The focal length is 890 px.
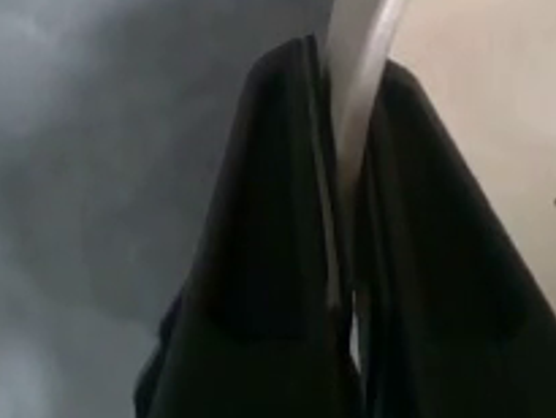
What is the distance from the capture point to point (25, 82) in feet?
2.14

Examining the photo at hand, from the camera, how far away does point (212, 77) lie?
661mm

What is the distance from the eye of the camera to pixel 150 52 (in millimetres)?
653

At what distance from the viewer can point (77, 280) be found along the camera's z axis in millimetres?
703

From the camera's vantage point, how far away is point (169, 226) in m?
0.69

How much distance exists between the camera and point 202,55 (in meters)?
0.66

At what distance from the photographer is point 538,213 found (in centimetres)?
16.2
